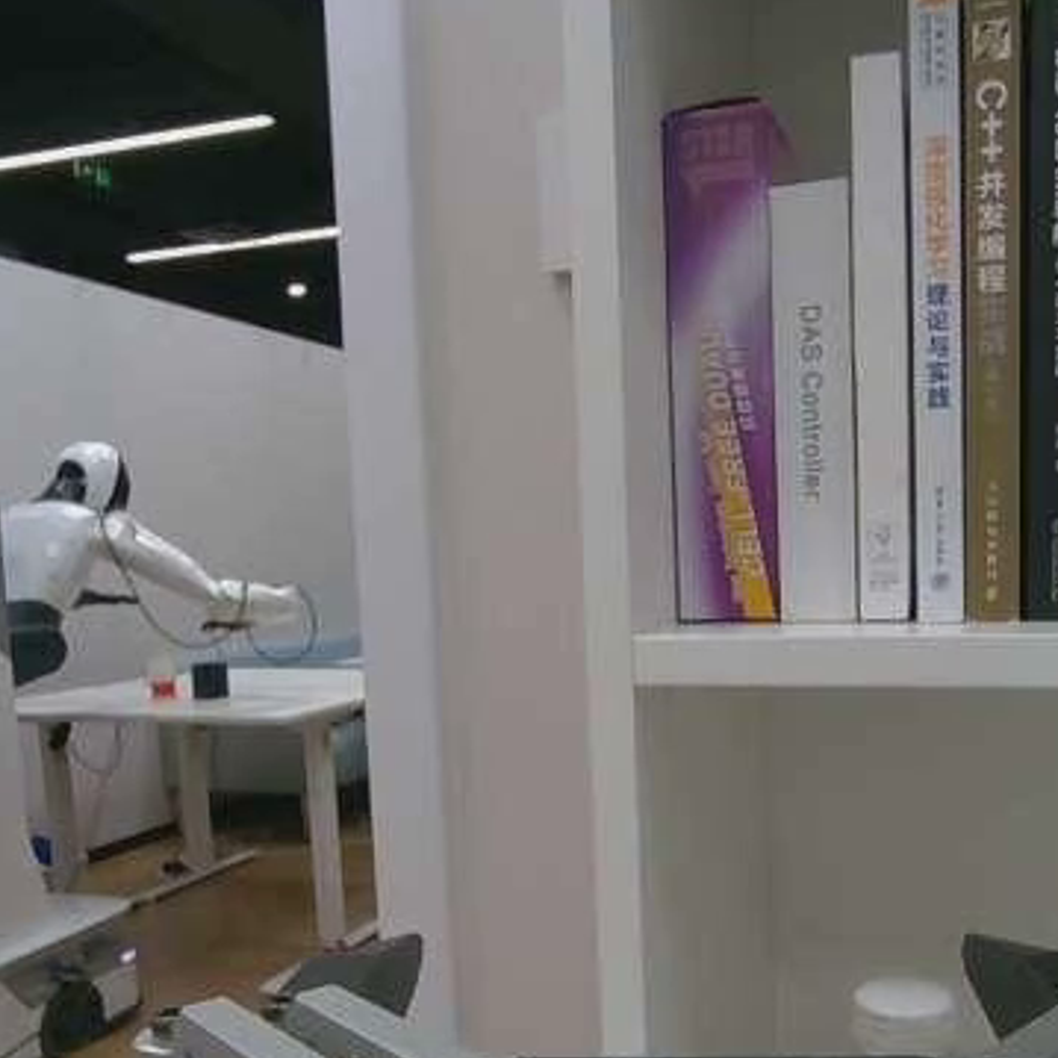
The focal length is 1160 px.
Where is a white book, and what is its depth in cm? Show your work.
Location: (811, 240)
Endpoints: (777, 402), (854, 400)
Apparent span = sqrt((854 - 777)^2 + (402 - 400)^2) = 77 px
True span ≈ 3.0 cm
Distance from the camera = focal length * true span / apparent span = 1160 * 3.0 / 77 = 45.2 cm
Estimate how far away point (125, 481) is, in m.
2.957
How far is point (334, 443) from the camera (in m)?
5.629
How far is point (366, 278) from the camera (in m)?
0.704
